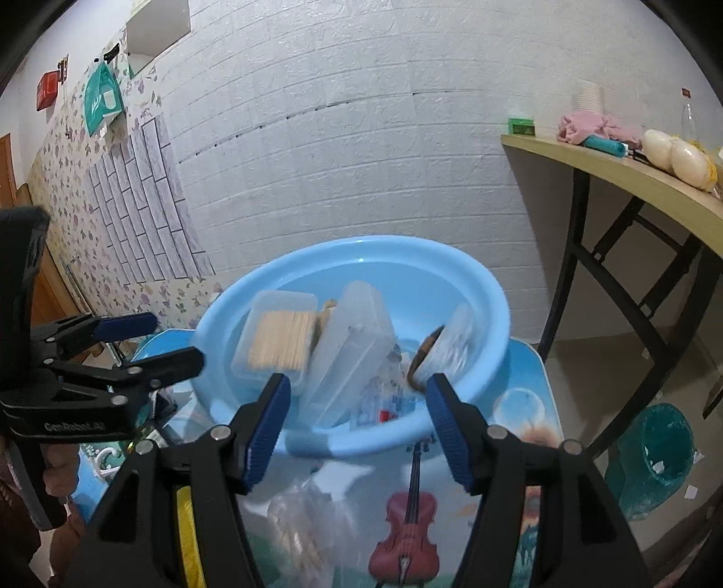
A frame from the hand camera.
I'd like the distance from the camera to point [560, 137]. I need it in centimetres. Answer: About 37.5cm.
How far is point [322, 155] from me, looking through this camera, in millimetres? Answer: About 593mm.
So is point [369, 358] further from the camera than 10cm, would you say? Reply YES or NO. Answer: YES.
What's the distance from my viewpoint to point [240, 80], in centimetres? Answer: About 47.9cm.
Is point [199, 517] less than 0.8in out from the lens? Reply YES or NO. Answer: NO.
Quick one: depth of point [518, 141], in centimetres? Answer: About 40.3cm.
